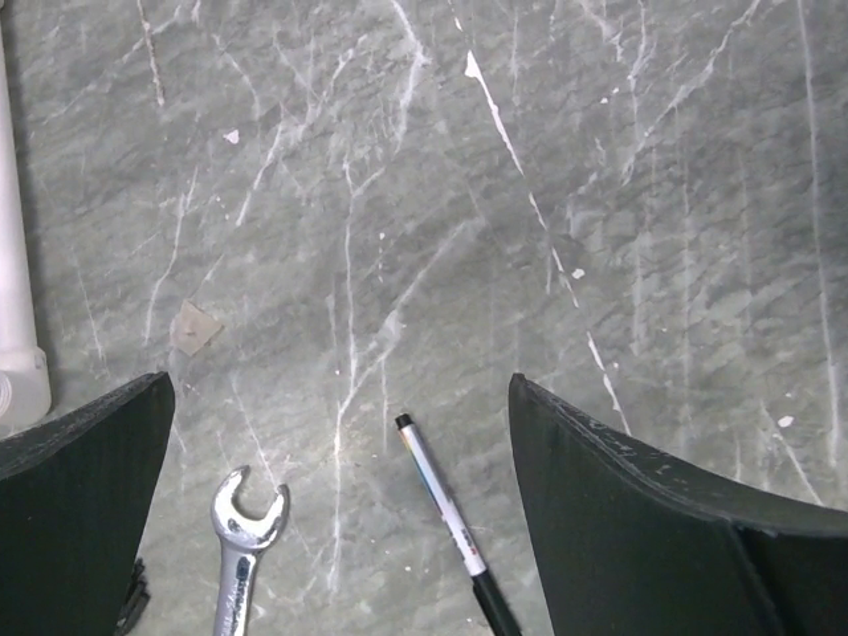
Along the direction of approach, how far does the wrench lie ahead of the tips? Answer in a sentence. Along where the gripper points, the separation between its tips and the wrench is 0.038 m.
Identify whether the marker is left or right of the gripper in the image. Answer in a sentence. Relative to the end effector, the marker falls on the right.
What direction, left or right, puts the gripper in line with the wrench? Answer in a sentence. Measured against the claw, the wrench lies left.
depth of the marker
Answer in a sentence. The depth at the marker is 0.325 m.
